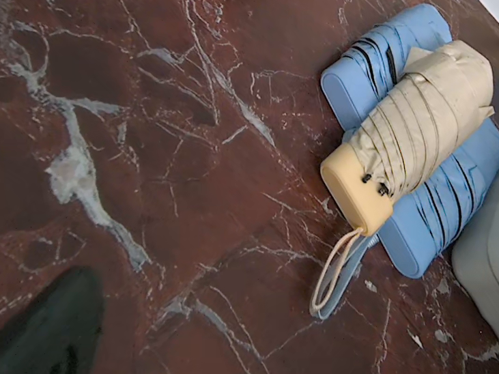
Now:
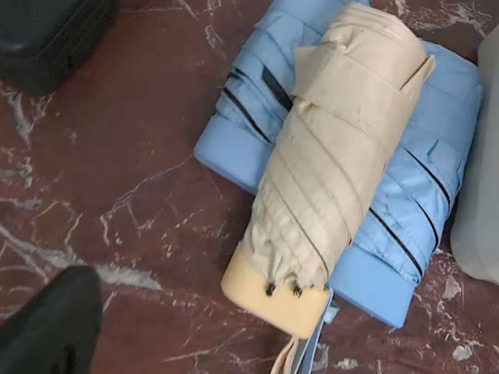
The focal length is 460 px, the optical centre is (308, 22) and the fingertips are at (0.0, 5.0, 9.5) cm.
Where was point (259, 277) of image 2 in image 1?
[359, 167]
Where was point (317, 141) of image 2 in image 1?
[425, 102]
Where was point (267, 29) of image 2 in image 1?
[395, 27]
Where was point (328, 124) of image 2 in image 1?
[434, 96]
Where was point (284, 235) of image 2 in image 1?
[386, 148]
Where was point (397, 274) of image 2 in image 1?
[430, 235]
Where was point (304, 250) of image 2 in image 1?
[396, 164]
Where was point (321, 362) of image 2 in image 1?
[355, 271]
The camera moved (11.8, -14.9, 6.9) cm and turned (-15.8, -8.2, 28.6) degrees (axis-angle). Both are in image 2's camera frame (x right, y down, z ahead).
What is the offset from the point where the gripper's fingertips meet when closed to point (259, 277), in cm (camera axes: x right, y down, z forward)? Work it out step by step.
Match in image 1: (359, 167)
Lens distortion: small
Without the rotation = (359, 167) rotated by (15.8, 8.2, -28.6) degrees = (454, -15)
Disparity in y = -15 - 277 = -292 px
Pixels from centre = -15 - 22 = -37 px
Depth = (focal length · move down - pixels from centre · move ahead) / disparity = (460 · (-14.9) - (-37) · 6.9) / (-292) = (-6854 - (-255.3)) / (-292) = -6598.7 / (-292) = 22.6 cm
Right of the camera ≈ -2.4 cm
Down from the camera ≈ 11.8 cm
Offset = (right, down, depth) - fingertips = (-2.4, 11.8, 22.6) - (0.0, 5.0, 9.5) = (-2.4, 6.8, 13.1) cm
Between the fingers? no
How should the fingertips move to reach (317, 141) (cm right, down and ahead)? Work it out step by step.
Match in image 1: (425, 102)
Lens distortion: small
Without the rotation = (425, 102) rotated by (15.8, 8.2, -28.6) degrees = (491, -107)
Disparity in y = -107 - 141 = -248 px
Pixels from centre = -107 - 22 = -129 px
Depth = (focal length · move down - pixels from centre · move ahead) / disparity = (460 · (-14.9) - (-129) · 6.9) / (-248) = (-6854 - (-890.1)) / (-248) = -5963.9 / (-248) = 24.0 cm
Right of the camera ≈ 0.5 cm
Down from the camera ≈ 5.8 cm
Offset = (right, down, depth) - fingertips = (0.5, 5.8, 24.0) - (0.0, 5.0, 9.5) = (0.5, 0.8, 14.5) cm
Between the fingers? no
